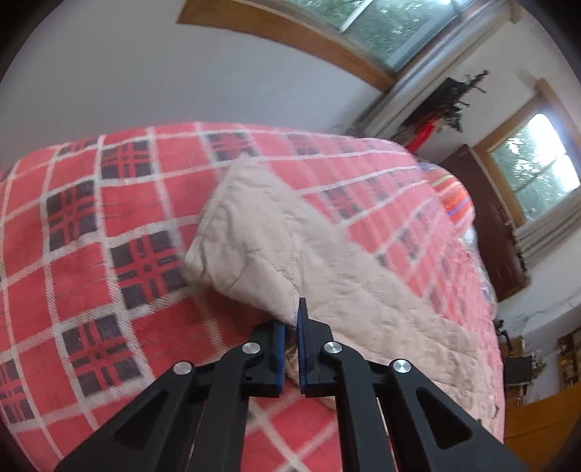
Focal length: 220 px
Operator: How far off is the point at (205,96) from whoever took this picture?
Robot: That's 67.2 centimetres.
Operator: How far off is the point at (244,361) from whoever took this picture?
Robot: That's 6.8 centimetres.
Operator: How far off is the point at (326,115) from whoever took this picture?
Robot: That's 120.8 centimetres.
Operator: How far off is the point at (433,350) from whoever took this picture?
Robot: That's 19.8 centimetres.
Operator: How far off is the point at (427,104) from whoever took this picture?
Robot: That's 133.1 centimetres.
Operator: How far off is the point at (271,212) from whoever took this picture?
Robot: That's 15.5 centimetres.
